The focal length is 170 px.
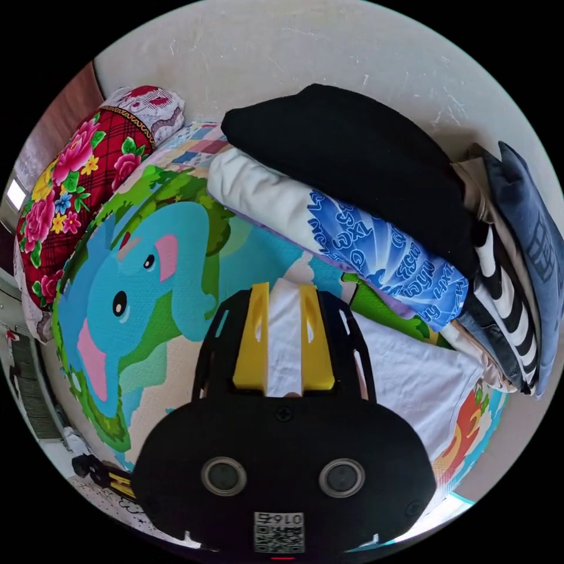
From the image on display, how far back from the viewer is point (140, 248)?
32.7cm

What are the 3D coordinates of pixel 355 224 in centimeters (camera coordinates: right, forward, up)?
(9.4, 19.8, 8.4)

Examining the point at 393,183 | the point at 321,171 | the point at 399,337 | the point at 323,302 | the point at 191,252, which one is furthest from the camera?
the point at 191,252

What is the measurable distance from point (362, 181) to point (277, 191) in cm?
12.7

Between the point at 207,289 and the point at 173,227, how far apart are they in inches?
8.06

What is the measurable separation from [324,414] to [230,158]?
36.4 centimetres

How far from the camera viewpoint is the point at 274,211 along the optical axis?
0.814 ft

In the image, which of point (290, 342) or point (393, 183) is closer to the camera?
point (393, 183)

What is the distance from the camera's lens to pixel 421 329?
279 millimetres

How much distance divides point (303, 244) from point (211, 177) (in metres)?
0.223

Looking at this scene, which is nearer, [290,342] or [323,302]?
[323,302]

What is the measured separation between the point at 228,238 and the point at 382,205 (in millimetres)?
294

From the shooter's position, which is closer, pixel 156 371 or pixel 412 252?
pixel 412 252

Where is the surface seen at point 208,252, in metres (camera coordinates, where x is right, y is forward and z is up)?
(-0.162, 0.325, 0.074)

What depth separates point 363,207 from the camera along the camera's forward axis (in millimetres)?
192

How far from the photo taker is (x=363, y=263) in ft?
0.670

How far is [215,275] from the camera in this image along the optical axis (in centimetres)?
31.2

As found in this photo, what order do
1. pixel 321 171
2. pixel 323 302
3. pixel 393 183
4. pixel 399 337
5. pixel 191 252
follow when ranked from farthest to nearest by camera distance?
pixel 191 252 → pixel 399 337 → pixel 321 171 → pixel 393 183 → pixel 323 302

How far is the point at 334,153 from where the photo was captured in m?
0.178

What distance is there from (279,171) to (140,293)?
15.17 inches

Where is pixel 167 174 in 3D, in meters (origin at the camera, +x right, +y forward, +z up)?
(-0.414, 0.414, 0.400)

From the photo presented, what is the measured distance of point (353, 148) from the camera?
0.557 ft

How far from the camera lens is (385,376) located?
0.730 ft
